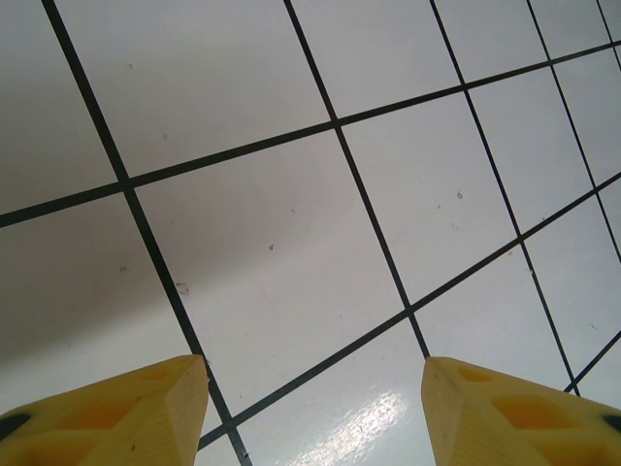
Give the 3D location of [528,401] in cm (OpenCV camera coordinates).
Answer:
(4.1, 3.1, 7.0)

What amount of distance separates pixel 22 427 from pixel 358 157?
16.3cm

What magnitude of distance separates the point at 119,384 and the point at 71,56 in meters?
0.125

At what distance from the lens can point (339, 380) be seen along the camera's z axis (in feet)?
0.559

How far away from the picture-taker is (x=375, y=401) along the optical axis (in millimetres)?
177

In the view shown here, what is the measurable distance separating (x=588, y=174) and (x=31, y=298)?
0.344 meters

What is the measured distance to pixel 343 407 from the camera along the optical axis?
17.0 cm

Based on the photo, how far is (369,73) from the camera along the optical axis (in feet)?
0.657

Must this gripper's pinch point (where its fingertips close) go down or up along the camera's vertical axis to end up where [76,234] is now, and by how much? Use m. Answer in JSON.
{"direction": "up", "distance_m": 0.034}

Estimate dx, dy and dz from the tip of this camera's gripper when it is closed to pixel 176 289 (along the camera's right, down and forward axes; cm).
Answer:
(-5.2, -1.4, 5.2)

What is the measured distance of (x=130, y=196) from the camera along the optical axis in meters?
0.142

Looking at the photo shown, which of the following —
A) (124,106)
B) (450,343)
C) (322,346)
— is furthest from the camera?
(450,343)

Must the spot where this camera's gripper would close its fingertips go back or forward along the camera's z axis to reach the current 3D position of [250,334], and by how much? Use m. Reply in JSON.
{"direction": "forward", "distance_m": 0.062}

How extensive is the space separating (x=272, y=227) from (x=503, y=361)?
6.16 inches

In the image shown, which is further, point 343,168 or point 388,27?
point 388,27

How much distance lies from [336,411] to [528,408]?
11.1 cm

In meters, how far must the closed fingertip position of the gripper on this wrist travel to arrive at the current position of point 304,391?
0.076

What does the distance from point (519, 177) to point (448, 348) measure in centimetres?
12.3

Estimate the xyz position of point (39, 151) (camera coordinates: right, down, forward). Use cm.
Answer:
(-9.3, -2.9, 13.1)

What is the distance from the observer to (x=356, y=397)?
17.3 cm

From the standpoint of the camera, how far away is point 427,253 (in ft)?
0.665

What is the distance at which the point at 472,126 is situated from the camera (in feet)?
0.757

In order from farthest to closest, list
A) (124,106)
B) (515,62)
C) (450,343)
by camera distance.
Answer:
(515,62)
(450,343)
(124,106)

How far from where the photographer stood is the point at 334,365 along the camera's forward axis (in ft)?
0.559

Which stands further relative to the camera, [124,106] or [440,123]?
[440,123]

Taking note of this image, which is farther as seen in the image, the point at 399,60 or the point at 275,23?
the point at 399,60

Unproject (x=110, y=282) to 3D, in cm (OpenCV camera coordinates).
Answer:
(-7.1, 1.7, 13.6)
